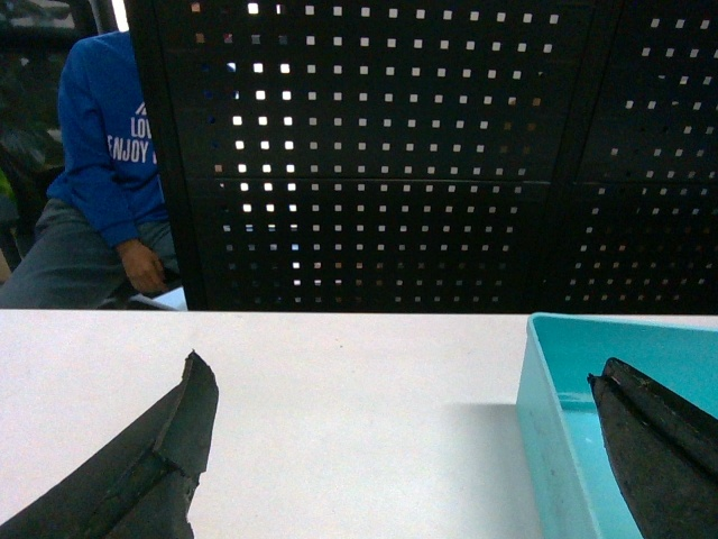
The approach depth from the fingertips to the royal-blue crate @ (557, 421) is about 13.0 cm.
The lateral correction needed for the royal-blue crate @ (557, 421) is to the right.
